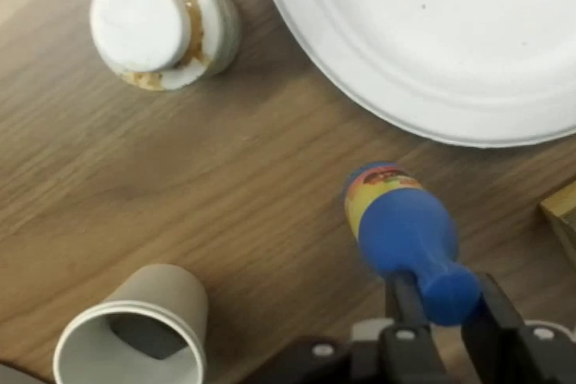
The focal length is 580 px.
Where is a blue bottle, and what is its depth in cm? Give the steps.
Pixel: (407, 226)
Opposite edges: (383, 276), (445, 208)
Apparent size = √((445 − 383)² + (276 − 208)²) = 92 px
Physical size ≈ 3.0 cm
Depth = focal length × physical size / apparent size = 580 × 3.0 / 92 = 18.9 cm
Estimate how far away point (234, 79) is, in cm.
26.6
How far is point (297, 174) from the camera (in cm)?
28.2
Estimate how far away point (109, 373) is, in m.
0.27
